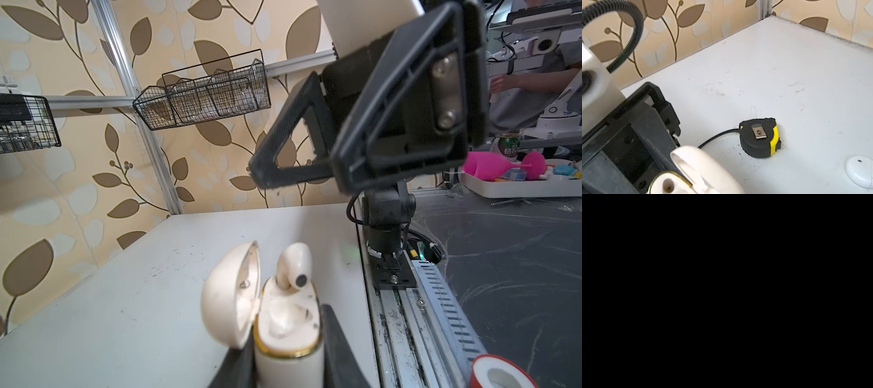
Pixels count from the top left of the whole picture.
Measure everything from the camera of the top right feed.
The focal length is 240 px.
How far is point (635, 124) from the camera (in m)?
0.177
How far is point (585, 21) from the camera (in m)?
0.172
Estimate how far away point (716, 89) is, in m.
0.601
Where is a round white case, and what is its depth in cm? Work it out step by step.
Position in the image: (864, 170)
Endpoints: (858, 185), (870, 158)
Size in pixels = sqrt((870 - 858)**2 + (185 - 158)**2) = 30 px
Physical size ~ 4.6 cm
Distance = focal length * physical size / size in pixels = 240 * 4.6 / 30 = 36.8 cm
